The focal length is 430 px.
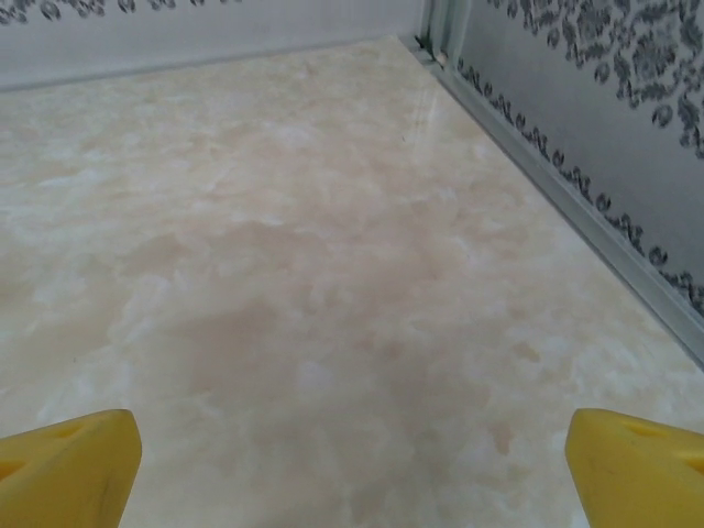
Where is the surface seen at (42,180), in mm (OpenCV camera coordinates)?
(-210, -59, 290)

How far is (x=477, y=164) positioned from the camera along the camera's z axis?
0.32m

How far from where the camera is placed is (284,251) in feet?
0.85

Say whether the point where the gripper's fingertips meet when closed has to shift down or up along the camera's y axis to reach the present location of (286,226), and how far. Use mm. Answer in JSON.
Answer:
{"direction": "up", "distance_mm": 62}

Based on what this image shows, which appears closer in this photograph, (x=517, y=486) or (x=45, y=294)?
(x=517, y=486)

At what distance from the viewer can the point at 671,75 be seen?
0.27 meters

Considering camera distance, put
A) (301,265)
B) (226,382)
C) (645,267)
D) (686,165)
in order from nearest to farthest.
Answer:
(226,382)
(301,265)
(686,165)
(645,267)

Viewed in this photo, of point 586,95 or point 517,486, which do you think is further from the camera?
point 586,95

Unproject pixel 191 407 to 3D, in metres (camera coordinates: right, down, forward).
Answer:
(-0.074, 0.064, 0.198)

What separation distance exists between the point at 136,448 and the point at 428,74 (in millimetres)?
390

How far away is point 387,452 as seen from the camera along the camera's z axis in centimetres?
18.8

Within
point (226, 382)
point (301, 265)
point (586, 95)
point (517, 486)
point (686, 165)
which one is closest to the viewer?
point (517, 486)

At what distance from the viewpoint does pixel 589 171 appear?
352 mm

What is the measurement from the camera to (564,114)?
36.2cm

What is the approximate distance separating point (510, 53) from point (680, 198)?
0.684ft

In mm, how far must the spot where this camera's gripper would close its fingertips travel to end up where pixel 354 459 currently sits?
104

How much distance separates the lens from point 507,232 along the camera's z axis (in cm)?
27.3

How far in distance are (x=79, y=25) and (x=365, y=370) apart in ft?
1.29

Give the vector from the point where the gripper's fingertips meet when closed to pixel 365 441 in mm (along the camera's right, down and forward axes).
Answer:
(5, 41, 98)

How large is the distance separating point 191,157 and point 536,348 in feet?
0.85

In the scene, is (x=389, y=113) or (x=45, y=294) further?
(x=389, y=113)

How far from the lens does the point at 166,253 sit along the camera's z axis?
0.25 metres

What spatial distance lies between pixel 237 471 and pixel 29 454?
0.404 ft

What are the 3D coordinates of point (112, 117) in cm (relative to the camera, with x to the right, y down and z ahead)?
(-18.9, -12.0, 33.9)

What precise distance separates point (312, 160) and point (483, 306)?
0.524ft

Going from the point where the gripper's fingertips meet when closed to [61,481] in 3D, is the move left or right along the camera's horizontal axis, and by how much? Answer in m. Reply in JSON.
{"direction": "left", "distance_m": 0.049}

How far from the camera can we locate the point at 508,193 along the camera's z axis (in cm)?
29.7
